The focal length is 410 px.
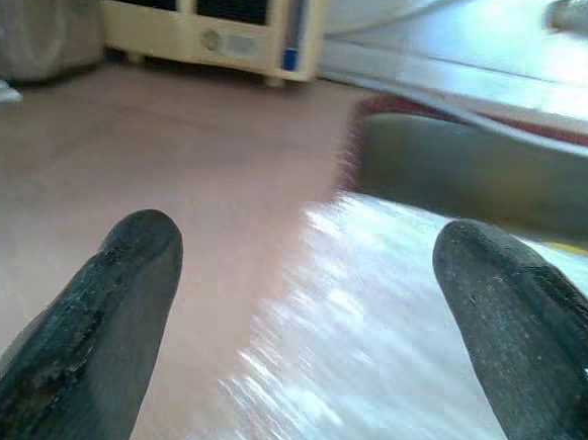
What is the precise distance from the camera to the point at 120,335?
6.5 cm

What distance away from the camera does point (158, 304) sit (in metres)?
0.083

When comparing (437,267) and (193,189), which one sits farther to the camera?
(193,189)

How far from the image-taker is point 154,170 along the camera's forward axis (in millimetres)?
267

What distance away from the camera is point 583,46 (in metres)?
0.495

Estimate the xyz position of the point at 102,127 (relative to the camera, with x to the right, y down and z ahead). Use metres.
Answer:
(-0.146, -0.070, 0.304)

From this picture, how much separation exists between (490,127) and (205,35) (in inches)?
12.92

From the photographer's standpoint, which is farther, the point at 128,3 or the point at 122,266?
the point at 128,3

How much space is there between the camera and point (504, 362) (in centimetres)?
7.3

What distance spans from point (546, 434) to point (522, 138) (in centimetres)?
47.5

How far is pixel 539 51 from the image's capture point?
50.4 centimetres

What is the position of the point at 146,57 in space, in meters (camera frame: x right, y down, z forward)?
(-0.166, -0.183, 0.447)

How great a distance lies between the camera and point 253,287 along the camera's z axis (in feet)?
0.618

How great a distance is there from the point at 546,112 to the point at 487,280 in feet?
1.864

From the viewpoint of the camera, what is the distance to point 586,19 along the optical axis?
0.480 m

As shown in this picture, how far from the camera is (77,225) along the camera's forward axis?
21.1 cm

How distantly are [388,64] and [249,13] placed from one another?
0.233 metres

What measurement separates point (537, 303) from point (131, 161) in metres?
0.260

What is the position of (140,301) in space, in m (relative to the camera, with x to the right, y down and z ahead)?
(-0.028, 0.015, 0.072)

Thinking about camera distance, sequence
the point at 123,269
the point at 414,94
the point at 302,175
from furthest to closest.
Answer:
the point at 414,94 > the point at 302,175 > the point at 123,269

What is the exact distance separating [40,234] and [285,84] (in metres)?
0.324

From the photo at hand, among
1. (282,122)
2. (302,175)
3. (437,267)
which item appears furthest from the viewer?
(282,122)
